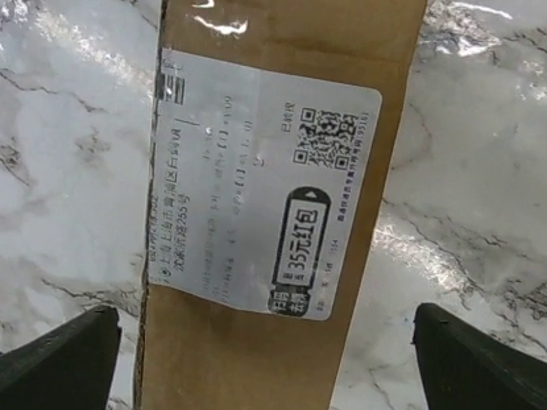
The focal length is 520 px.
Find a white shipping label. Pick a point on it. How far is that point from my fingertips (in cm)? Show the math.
Where the fingertips would meet: at (264, 316), depth ≈ 14.9 cm
White shipping label: at (260, 160), depth ≈ 14.9 cm
Forward = object depth - fingertip depth = 14.9 - 14.9 = 0.0 cm
Right of the fingertips ≈ -0.1 cm
Down from the fingertips ≈ -4.5 cm
Straight-line distance = √(forward² + right² + down²) = √(0.0² + (-0.1)² + (-4.5)²) = 4.5 cm
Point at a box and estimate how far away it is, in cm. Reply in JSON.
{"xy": [291, 24], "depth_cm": 13.4}
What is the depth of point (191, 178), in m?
0.15
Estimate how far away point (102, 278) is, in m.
0.27
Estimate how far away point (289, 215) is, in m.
0.16
